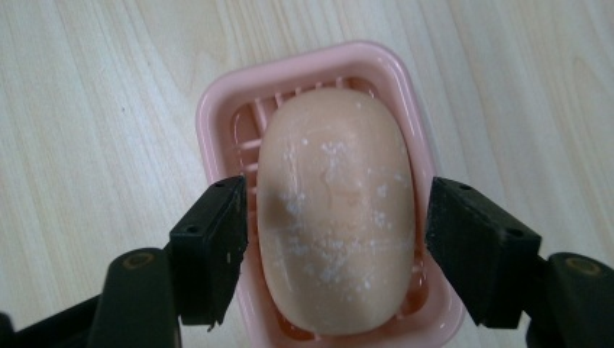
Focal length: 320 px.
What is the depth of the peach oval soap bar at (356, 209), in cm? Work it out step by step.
Actual size ≈ 5.6 cm
Edges: (259, 215), (413, 207)
Apparent size = √((413 − 259)² + (215 − 207)²) = 154 px
Distance from the camera = focal length × actual size / apparent size = 320 × 5.6 / 154 = 11.6 cm
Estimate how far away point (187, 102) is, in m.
0.155
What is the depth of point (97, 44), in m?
0.156
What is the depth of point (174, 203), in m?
0.154
